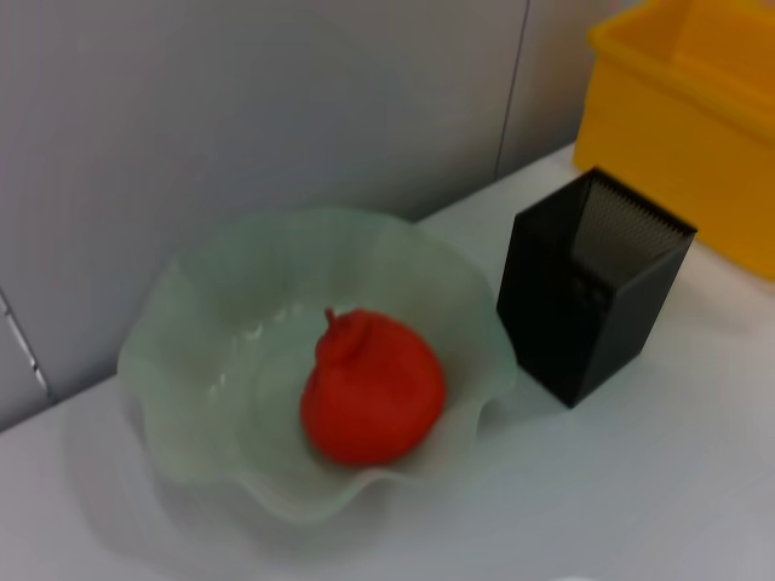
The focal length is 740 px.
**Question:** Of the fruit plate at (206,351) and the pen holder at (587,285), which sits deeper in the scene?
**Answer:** fruit plate

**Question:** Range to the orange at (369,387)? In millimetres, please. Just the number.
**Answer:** 398

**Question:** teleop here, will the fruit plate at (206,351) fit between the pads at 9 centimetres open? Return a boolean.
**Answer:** false

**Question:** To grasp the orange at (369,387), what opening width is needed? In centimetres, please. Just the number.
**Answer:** 7.7

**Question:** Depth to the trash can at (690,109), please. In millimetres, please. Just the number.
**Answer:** 495

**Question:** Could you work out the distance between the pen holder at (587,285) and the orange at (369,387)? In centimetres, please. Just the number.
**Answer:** 12.7

